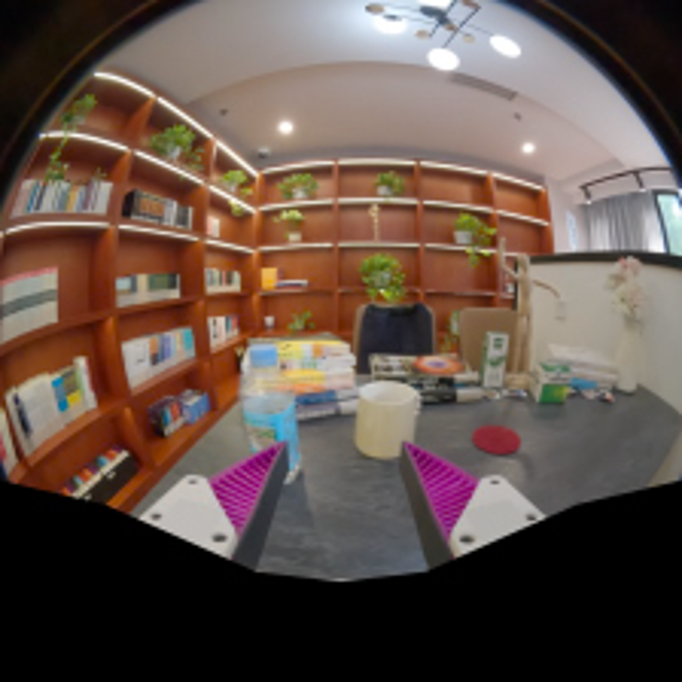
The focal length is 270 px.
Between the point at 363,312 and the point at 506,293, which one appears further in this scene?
the point at 506,293

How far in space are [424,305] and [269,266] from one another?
200.5 centimetres

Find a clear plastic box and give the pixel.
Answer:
(385,424)

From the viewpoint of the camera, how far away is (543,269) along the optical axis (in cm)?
101.1

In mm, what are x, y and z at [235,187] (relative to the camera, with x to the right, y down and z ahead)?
(-948, -1352, 1939)

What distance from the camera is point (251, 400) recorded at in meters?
0.257

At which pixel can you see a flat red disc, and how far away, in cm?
(497,439), 34.2 cm

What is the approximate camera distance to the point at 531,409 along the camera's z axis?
42.4 centimetres

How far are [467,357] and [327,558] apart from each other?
3.606 ft

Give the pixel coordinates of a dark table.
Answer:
[549, 458]

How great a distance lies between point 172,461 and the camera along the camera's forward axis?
1.200m

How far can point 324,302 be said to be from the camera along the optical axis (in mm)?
2680

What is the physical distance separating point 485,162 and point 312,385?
2.942 m

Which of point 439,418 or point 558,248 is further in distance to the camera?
point 558,248

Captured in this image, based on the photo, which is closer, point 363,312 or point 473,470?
point 473,470

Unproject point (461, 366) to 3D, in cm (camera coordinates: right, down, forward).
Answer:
(27.2, 6.3, 56.8)

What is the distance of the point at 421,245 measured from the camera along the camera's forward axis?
226.8cm

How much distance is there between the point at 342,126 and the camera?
175.2 cm

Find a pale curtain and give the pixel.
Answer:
(622,220)

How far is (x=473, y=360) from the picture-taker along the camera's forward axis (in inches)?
43.19

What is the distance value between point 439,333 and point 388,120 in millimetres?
2098
